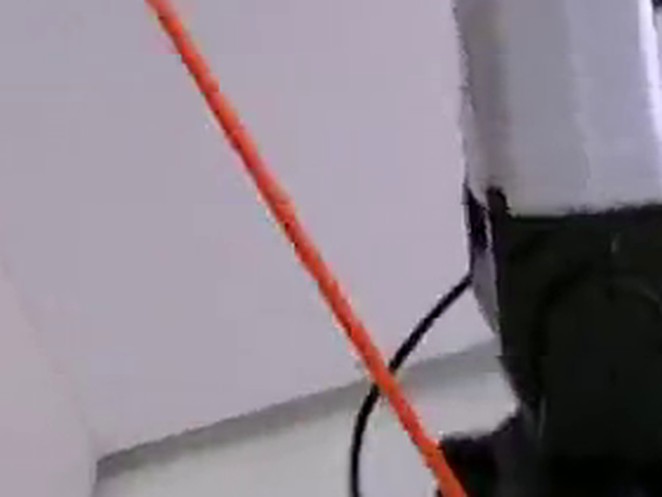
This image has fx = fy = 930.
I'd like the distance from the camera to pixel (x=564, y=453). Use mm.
290 millimetres
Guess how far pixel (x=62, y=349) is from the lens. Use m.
0.936 metres
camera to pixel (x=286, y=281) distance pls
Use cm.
92.3 centimetres
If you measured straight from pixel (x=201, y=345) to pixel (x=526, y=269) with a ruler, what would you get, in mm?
705 millimetres
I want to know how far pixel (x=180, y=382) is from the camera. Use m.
0.965 metres
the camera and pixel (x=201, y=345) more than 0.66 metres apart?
yes
